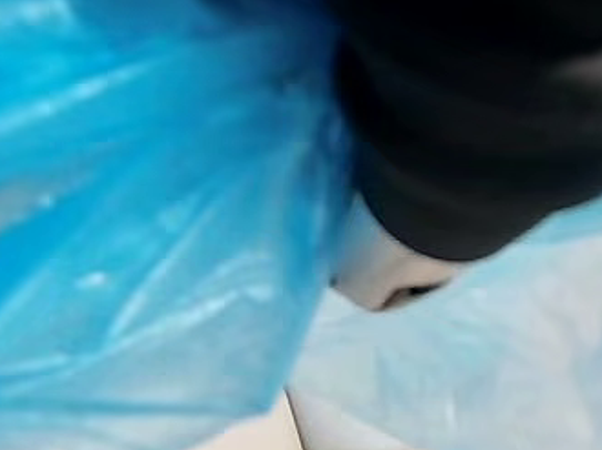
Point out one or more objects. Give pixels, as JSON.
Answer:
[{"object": "blue bag", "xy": [11, 248]}]

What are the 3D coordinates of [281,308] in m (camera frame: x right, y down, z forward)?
(-0.005, 0.021, 0.140)

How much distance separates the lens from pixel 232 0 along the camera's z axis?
0.086 m

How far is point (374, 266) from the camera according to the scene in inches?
5.03

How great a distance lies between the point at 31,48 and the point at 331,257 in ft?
0.242

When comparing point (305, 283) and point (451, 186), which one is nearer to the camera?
point (451, 186)

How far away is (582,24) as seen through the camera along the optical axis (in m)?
0.067

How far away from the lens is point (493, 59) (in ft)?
0.232

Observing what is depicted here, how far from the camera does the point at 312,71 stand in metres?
0.096

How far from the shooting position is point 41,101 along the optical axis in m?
0.091

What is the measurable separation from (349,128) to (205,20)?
0.029 m

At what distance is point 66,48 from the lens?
0.089m

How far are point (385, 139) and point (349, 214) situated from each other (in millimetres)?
29

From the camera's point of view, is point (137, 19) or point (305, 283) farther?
point (305, 283)

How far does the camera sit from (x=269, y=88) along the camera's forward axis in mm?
98

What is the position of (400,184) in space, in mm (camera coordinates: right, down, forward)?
(17, -7, 96)

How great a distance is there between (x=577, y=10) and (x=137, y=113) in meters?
0.068
